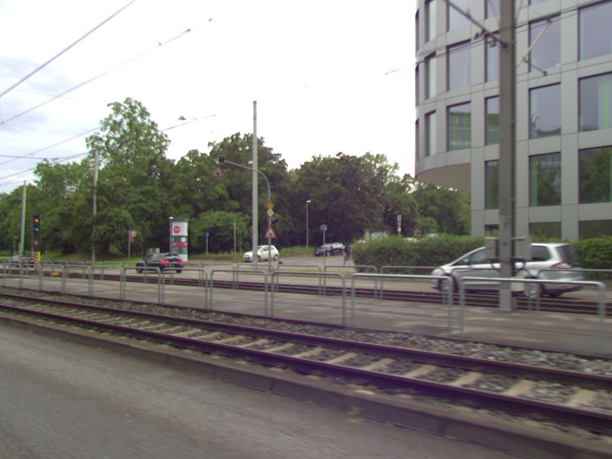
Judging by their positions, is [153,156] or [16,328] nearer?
[16,328]

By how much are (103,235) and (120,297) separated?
43.5 meters

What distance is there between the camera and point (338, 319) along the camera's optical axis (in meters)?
9.67

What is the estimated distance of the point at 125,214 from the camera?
5384 centimetres

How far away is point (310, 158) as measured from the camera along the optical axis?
242 ft

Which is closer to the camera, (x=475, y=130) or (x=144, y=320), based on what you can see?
(x=144, y=320)

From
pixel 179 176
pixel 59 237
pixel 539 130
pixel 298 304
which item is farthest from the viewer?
pixel 59 237

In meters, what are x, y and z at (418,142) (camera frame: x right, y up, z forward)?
(7.52, 5.64, 35.13)

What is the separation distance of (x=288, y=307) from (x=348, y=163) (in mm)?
59382

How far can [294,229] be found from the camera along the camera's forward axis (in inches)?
2807

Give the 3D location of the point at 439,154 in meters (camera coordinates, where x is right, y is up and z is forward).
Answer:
(8.00, 4.38, 31.50)

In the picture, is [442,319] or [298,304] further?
[298,304]

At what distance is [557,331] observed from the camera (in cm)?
758

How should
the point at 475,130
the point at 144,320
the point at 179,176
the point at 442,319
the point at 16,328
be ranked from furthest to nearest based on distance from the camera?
the point at 179,176 → the point at 475,130 → the point at 144,320 → the point at 16,328 → the point at 442,319

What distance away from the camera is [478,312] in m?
10.5

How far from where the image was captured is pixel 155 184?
188ft

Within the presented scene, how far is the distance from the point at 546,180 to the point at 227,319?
29170 millimetres

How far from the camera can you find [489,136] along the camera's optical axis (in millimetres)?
29602

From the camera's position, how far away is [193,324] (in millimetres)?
10864

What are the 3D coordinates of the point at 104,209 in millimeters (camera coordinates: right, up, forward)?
(-21414, 2119, 57771)

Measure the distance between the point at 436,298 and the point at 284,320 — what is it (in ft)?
18.2

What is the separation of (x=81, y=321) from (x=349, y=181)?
6069cm

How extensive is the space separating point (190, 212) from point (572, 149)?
43079 millimetres
